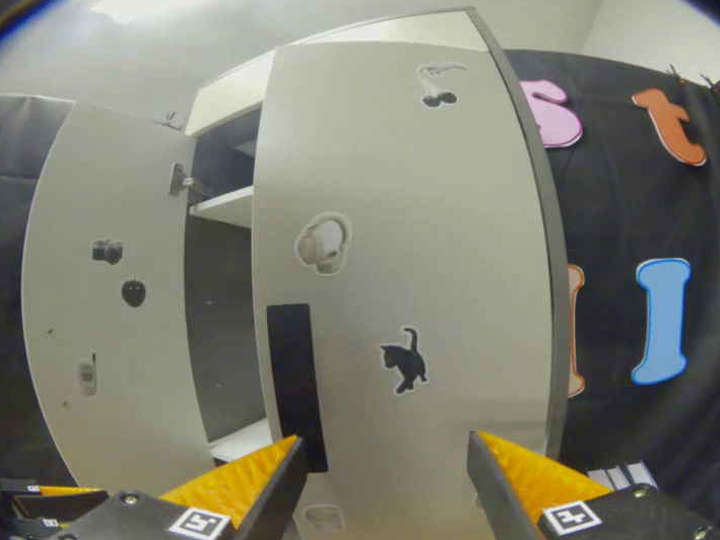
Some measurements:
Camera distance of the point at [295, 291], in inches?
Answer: 6.7 in
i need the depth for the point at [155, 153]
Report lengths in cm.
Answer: 38.2 cm
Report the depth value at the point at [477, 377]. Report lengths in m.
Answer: 0.161 m
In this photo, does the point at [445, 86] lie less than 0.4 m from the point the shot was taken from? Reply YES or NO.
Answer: YES
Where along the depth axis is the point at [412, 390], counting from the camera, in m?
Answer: 0.161 m
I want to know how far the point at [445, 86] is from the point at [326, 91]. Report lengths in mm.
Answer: 80 mm
